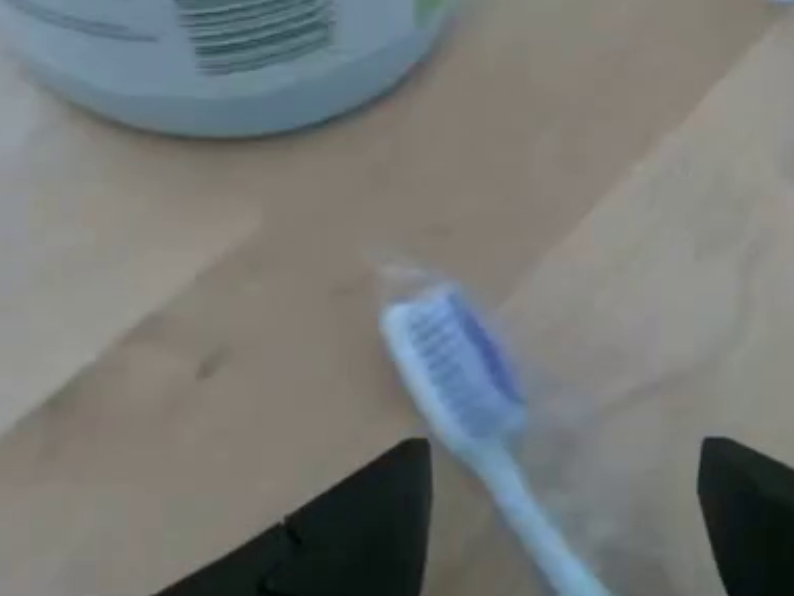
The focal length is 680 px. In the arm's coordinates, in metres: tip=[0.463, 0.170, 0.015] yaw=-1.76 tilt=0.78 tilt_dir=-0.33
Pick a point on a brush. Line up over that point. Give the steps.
Brush: at (450, 358)
Spot straight below the gripper: (545, 480)
Offset right in the picture ≈ -0.019 m
Offset up in the picture ≈ 0.020 m
Picture right, in the arm's axes = (cos(yaw), sin(yaw)) = (cos(-1.76), sin(-1.76)) = (-0.188, -0.982)
Picture up, in the arm's axes = (-sin(yaw), cos(yaw)) = (0.982, -0.188)
Move = offset right · picture right + offset up · picture up = -0.019 · (-0.188, -0.982) + 0.020 · (0.982, -0.188) = (0.023, 0.015) m
Goal = tip + move = (0.463, 0.170) + (0.023, 0.015) = (0.486, 0.185) m
Length of the move = √(0.023² + 0.015²) = 0.027 m
Lined up already (within 0.02 m)? 0.027 ≥ 0.02, so no
